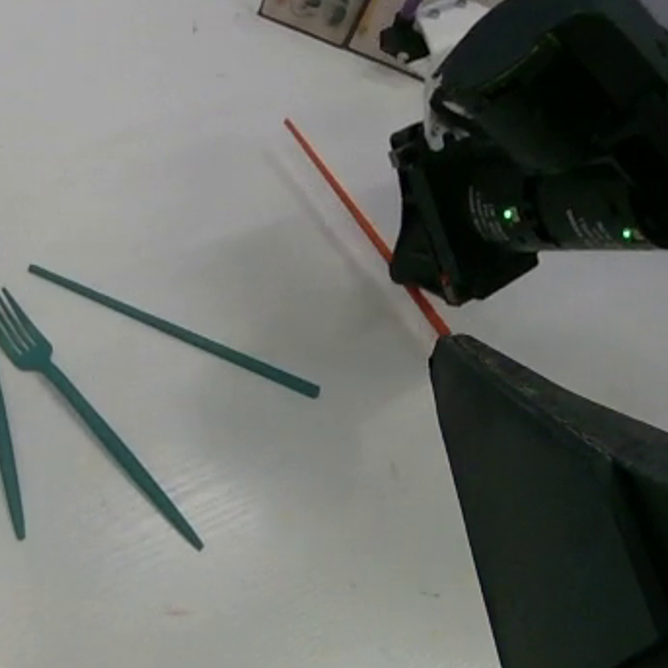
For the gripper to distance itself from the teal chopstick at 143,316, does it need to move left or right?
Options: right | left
right

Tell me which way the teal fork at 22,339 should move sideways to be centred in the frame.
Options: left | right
right

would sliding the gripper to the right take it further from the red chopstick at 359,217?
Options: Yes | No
No

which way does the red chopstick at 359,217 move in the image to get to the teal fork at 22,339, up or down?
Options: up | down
down

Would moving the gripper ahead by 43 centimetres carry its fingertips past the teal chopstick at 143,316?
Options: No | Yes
Yes

